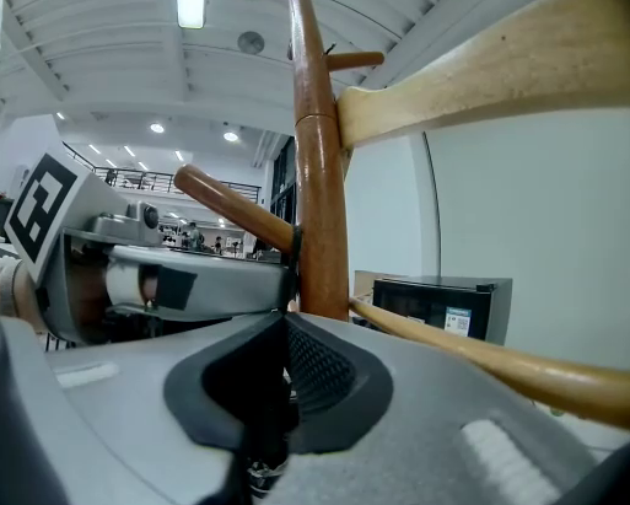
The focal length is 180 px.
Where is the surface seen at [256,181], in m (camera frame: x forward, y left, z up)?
(5.679, 1.942, 2.370)

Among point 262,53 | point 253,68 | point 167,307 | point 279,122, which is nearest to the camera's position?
point 167,307

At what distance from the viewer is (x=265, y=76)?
51.12 inches

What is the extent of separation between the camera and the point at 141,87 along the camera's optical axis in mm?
981

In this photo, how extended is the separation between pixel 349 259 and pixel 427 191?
3.095 feet

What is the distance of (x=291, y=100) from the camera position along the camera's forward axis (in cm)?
164.8

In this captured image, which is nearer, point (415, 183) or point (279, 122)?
point (415, 183)

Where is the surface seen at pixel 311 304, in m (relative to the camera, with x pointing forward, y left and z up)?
(0.110, 0.002, -0.030)

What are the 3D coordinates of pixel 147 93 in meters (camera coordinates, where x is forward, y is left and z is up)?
(1.040, 1.734, 1.648)

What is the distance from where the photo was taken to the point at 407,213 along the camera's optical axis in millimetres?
1285

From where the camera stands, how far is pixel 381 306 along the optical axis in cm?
63.1

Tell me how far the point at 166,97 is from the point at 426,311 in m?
2.628

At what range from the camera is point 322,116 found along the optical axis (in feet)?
0.343

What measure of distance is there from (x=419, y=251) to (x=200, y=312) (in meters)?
1.346

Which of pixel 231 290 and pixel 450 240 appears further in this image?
pixel 450 240

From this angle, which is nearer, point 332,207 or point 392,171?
point 332,207

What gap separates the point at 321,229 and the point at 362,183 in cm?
177.8

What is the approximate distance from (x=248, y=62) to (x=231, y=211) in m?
2.041

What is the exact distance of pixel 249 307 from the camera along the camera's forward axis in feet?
0.298

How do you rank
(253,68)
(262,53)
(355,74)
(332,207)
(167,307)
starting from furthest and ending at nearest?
(355,74)
(253,68)
(262,53)
(332,207)
(167,307)

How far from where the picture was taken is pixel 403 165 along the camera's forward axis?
1279 mm

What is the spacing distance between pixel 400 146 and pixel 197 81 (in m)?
2.095

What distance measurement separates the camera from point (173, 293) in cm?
6.9
